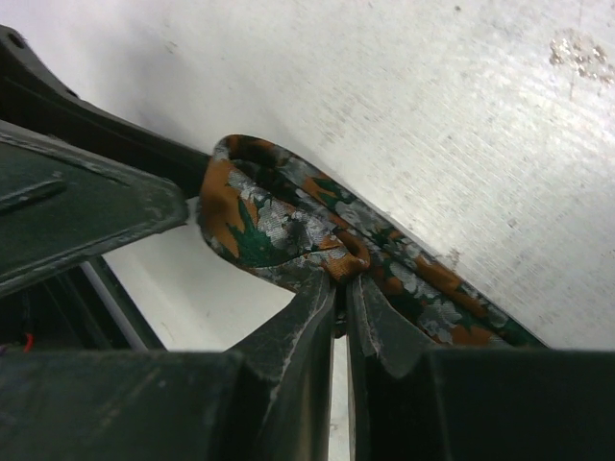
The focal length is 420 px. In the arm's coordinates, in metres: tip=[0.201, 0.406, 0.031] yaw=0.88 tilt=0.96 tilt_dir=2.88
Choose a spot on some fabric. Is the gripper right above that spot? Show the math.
Fabric: pixel (287, 225)
Spot straight below the gripper: (369, 273)
Offset right in the image ≈ -0.017 m
Offset up in the image ≈ 0.020 m
Image right, in the arm's axes = (cos(yaw), sin(yaw)) = (cos(0.88), sin(0.88)) = (0.637, 0.771)
Image up, in the arm's axes = (-sin(yaw), cos(yaw)) = (-0.771, 0.637)
Move = offset right · image right + offset up · image up = -0.017 · (0.637, 0.771) + 0.020 · (-0.771, 0.637) = (-0.026, 0.000) m
Goal = tip + move = (0.201, 0.406) + (-0.026, 0.000) = (0.175, 0.406) m
Length of the move = √((-0.026)² + 0.000²) = 0.026 m
Lined up (within 0.02 m)? 0.026 ≥ 0.02, so no
